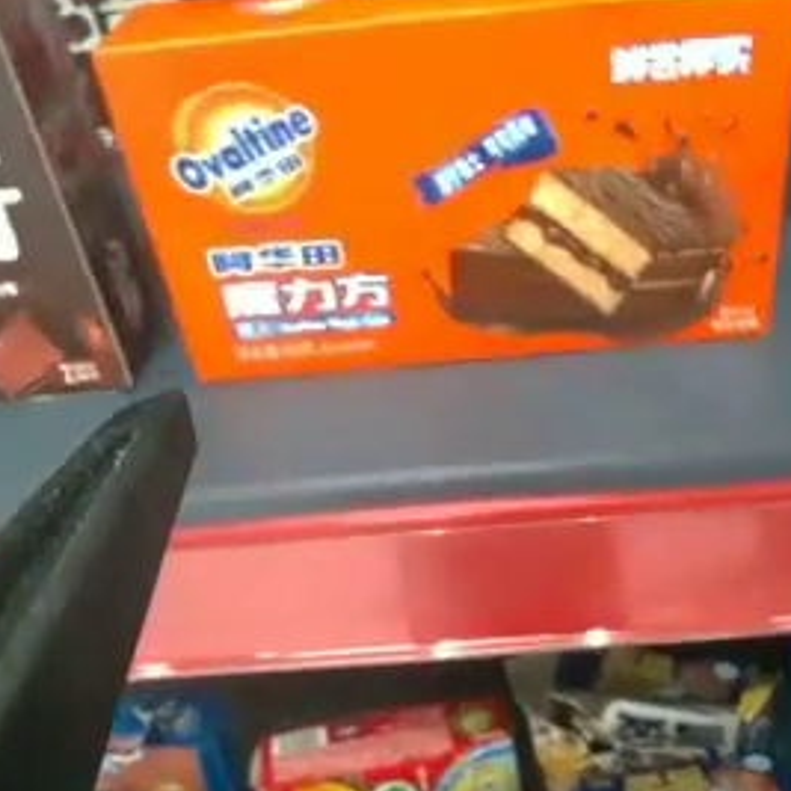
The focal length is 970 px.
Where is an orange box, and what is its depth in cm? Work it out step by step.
Location: (463, 161)
Edge pixels: (139, 195), (789, 138)
Size in pixels = √((789 - 139)² + (195 - 138)²) = 652 px
True size ≈ 17.3 cm
Depth = focal length × true size / size in pixels = 970 × 17.3 / 652 = 25.7 cm
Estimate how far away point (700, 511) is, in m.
0.241
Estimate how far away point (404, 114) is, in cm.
24.7
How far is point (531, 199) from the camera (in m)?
0.261
